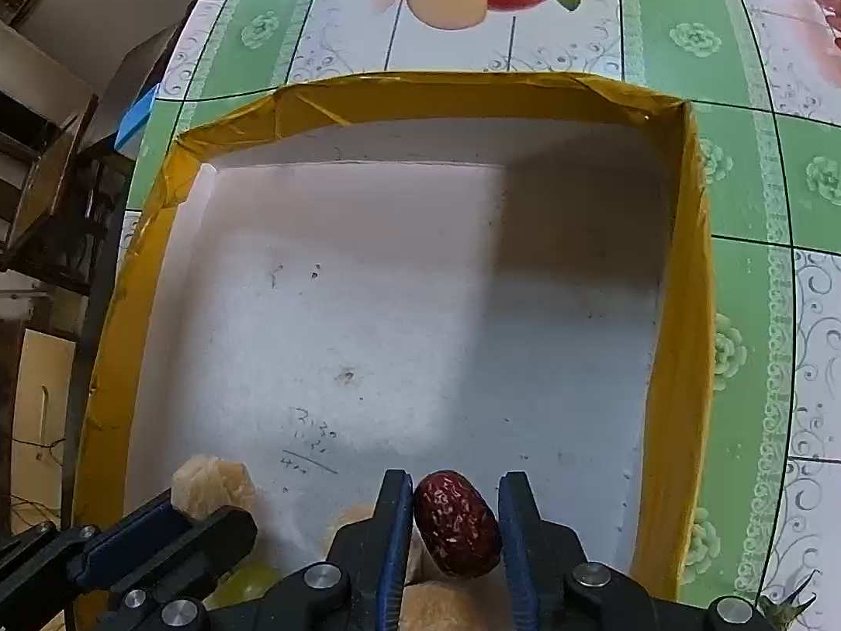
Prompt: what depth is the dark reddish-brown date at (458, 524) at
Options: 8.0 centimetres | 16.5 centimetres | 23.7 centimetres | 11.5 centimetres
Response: 11.5 centimetres

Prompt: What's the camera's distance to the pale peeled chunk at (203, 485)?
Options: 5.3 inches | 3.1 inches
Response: 5.3 inches

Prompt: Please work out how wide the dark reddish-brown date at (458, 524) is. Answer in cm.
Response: 1.9 centimetres.

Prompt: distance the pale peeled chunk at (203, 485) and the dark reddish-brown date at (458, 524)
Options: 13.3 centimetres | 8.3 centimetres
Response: 8.3 centimetres

